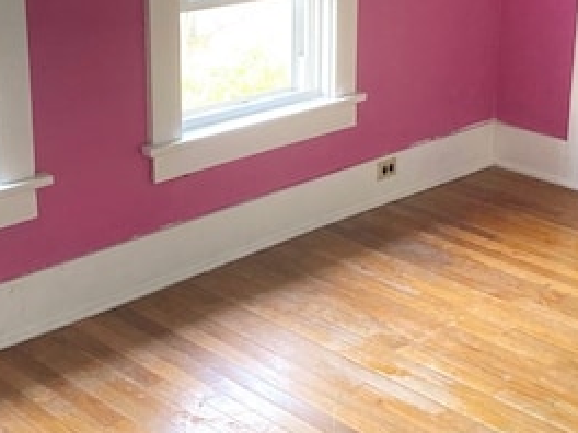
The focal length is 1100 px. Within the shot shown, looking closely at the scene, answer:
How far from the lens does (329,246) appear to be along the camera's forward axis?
13.6 feet

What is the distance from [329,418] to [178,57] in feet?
4.13

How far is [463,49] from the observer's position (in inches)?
185

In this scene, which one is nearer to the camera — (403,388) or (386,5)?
(403,388)

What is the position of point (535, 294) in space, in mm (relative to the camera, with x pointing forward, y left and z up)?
(3801, -830, -257)

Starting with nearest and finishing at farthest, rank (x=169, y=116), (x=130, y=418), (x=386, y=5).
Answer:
(x=130, y=418) < (x=169, y=116) < (x=386, y=5)

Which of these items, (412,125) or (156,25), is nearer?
(156,25)

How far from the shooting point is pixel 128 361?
10.9 feet

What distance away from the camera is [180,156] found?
3656 mm

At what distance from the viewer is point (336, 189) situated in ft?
14.2

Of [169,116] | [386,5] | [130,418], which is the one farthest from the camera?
[386,5]

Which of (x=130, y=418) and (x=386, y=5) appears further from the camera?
(x=386, y=5)

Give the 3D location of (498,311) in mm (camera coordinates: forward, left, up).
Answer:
(3666, -678, -305)

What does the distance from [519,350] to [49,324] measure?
4.76 feet

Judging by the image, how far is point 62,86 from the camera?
3.28 meters

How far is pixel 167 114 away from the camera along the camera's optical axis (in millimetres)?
3582

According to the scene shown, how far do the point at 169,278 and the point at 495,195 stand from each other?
5.14 ft

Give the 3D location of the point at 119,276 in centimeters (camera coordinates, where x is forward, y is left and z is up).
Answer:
(365, 56, -20)

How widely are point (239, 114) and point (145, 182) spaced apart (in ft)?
1.59

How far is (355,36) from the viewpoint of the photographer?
4148mm

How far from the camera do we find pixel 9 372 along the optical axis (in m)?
3.24

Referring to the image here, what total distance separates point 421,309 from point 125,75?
1224 mm

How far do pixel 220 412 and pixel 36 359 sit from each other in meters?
0.62
